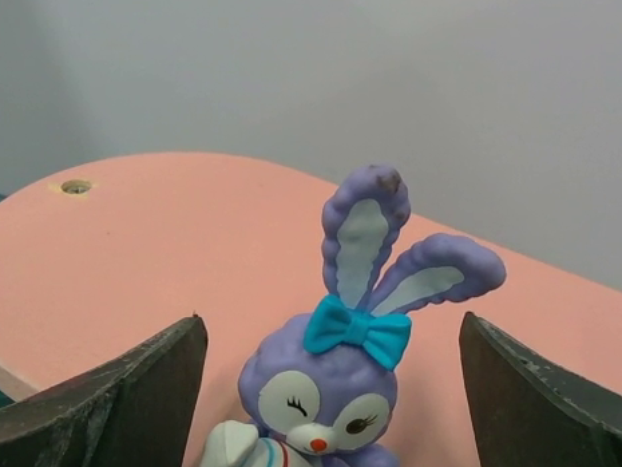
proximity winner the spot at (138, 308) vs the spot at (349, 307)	spot at (349, 307)
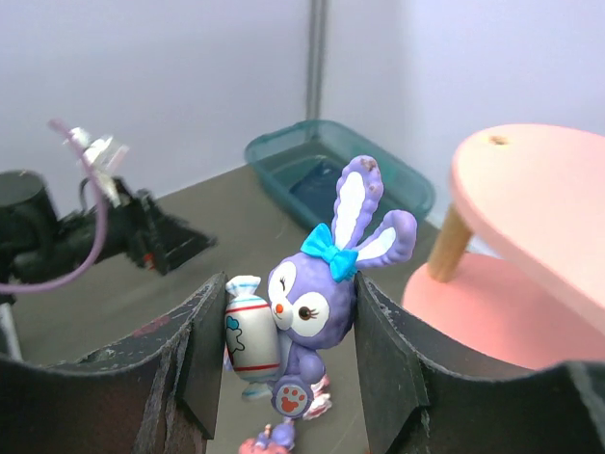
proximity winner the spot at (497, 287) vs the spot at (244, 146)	spot at (497, 287)
